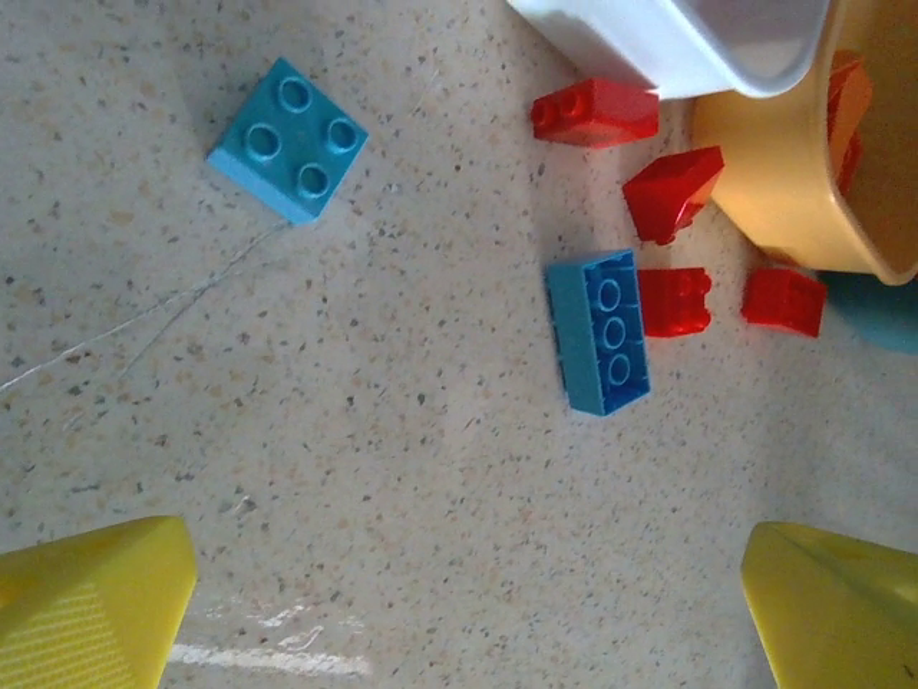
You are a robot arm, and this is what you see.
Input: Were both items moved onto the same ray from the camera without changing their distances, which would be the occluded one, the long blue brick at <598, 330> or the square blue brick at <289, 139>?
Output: the long blue brick
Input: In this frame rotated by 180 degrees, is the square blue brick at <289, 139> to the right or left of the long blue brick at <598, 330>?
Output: right
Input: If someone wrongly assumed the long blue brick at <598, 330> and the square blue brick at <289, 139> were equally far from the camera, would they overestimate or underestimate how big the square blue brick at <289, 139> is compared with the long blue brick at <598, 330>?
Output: overestimate
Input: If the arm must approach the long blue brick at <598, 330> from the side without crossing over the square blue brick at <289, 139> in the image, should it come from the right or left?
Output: right
